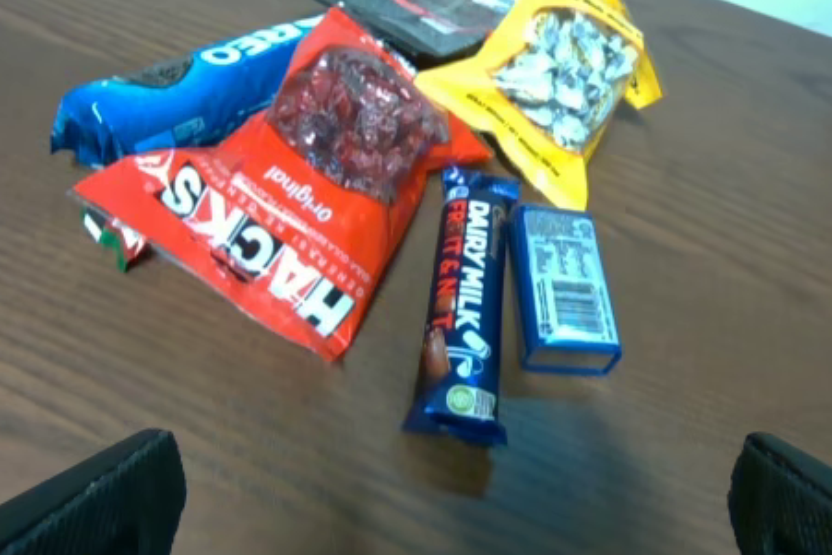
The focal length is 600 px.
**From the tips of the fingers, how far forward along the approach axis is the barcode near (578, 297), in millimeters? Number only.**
149

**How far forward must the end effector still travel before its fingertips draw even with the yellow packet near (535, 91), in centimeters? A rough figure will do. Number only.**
24

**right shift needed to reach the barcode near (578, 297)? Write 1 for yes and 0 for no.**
1

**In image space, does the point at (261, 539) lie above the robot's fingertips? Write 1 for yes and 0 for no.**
0

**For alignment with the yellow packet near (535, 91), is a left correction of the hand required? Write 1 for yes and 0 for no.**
0

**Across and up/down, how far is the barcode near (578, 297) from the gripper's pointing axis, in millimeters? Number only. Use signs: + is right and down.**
54, 57

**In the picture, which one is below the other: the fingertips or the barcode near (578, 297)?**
the fingertips

